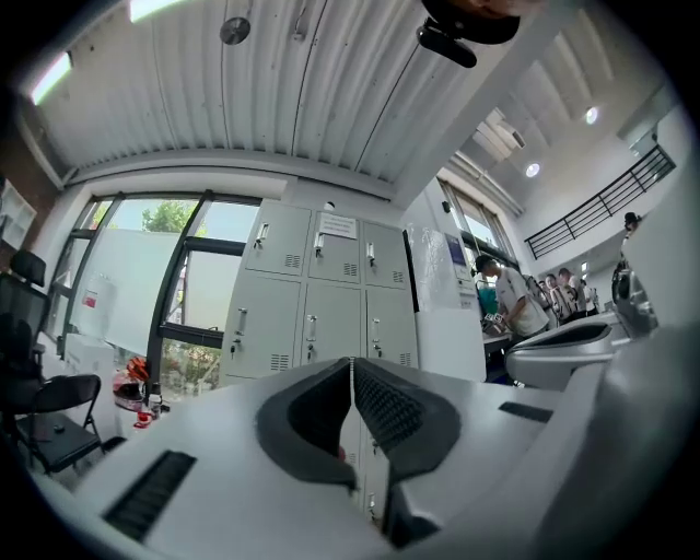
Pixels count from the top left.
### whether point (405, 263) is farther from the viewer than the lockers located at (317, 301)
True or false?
true

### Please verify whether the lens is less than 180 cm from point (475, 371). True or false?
true

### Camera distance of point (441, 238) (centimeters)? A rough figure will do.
124 cm

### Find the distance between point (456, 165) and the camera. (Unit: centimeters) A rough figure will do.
331 cm

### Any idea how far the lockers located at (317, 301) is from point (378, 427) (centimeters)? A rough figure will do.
66 cm

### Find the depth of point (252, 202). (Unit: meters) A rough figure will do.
1.60 m

